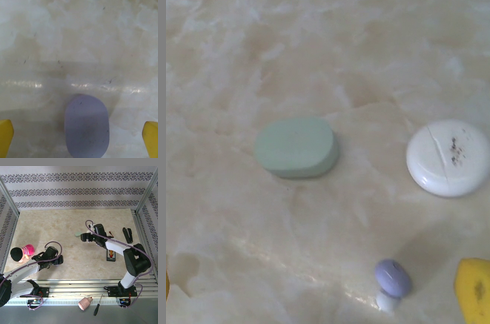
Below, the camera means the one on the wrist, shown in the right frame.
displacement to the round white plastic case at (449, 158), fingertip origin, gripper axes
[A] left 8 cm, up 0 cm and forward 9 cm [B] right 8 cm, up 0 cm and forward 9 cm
[B] right 8 cm, up 0 cm and forward 9 cm
